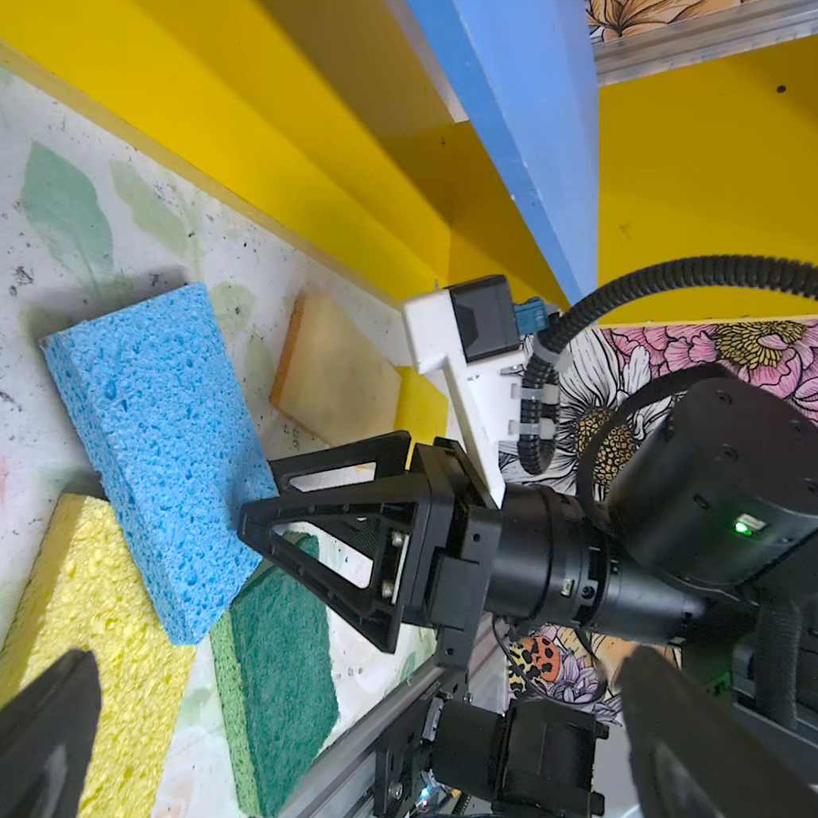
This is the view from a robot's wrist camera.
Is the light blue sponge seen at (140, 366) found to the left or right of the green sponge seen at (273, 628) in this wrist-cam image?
left
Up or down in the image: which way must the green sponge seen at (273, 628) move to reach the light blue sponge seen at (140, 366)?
up
